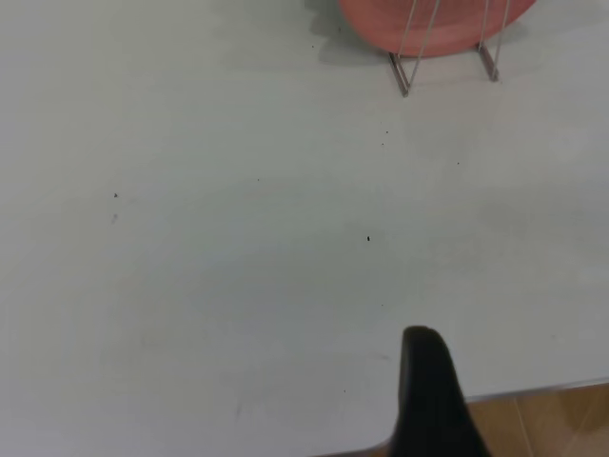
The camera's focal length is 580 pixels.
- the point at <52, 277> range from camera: 46.3 cm.
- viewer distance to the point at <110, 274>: 46.2 cm.
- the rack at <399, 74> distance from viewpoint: 53.9 cm.
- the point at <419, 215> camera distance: 47.4 cm.
